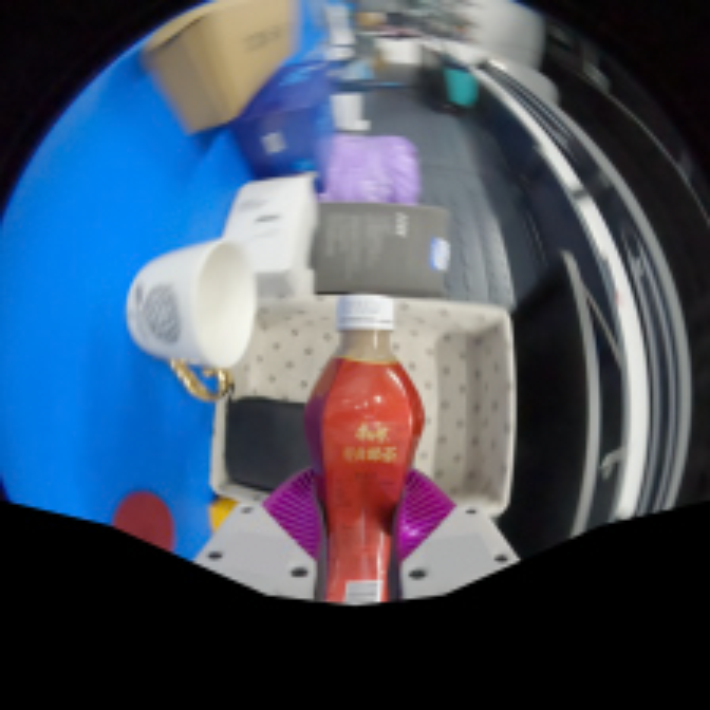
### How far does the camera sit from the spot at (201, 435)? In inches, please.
10.4 inches.

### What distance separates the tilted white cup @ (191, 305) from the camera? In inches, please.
5.2 inches.

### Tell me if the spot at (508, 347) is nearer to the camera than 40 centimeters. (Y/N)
Y.

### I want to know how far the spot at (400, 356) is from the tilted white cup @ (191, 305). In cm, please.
29.1 centimeters.

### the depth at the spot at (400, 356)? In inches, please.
14.9 inches.

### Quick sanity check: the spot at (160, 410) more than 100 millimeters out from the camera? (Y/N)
Y.

